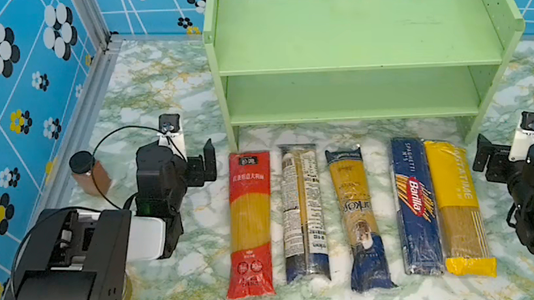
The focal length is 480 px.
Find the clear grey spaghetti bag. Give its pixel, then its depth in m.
(305, 239), 0.864 m
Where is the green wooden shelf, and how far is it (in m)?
(277, 57), 0.801 m
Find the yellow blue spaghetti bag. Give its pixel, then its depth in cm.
(369, 267), 82.6 cm
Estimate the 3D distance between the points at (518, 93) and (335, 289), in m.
0.619
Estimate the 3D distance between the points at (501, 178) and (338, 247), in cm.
32.2
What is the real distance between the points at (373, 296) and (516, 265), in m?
0.266
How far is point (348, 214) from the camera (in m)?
0.899
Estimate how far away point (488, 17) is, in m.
0.881
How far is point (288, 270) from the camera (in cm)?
84.9
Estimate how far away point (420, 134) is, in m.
1.046
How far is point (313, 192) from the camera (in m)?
0.927
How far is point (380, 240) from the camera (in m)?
0.874
